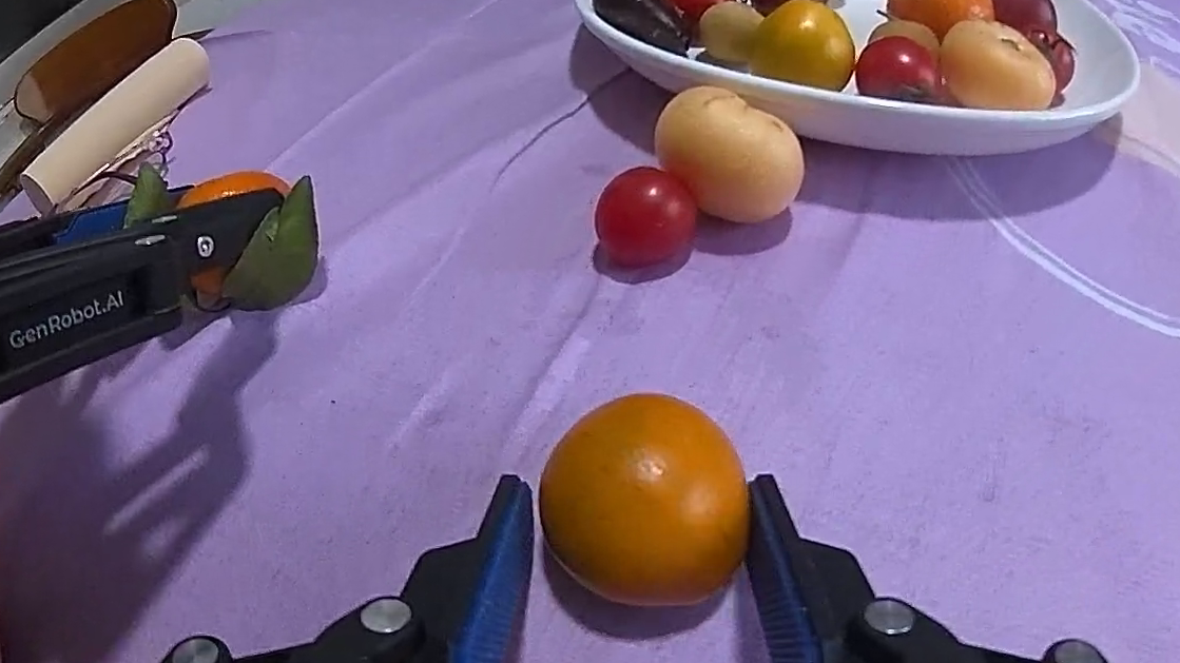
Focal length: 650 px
> Find the true width of the red tomato. Report lengths in mm. Roughly is fine.
28mm.
> For my lab report, what is the width of the smooth orange in mm? Roughly is fine.
38mm.
> Is the peach-coloured fruit or the smooth orange the nearer one?
The smooth orange.
> Say the depth of the white oval bowl. Report lengths in mm. Roughly is fine.
170mm.
